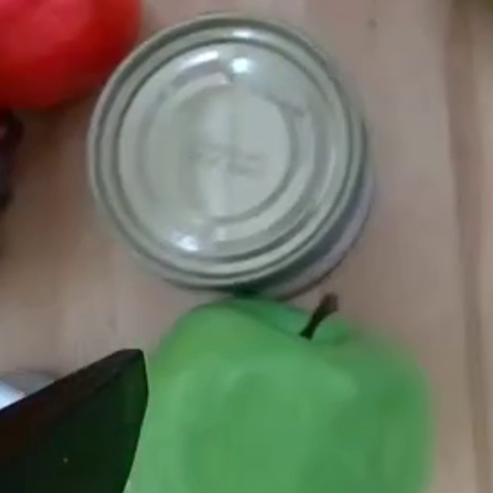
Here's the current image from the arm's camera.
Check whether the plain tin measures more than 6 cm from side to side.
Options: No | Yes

Yes

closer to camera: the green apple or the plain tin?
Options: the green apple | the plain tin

the green apple

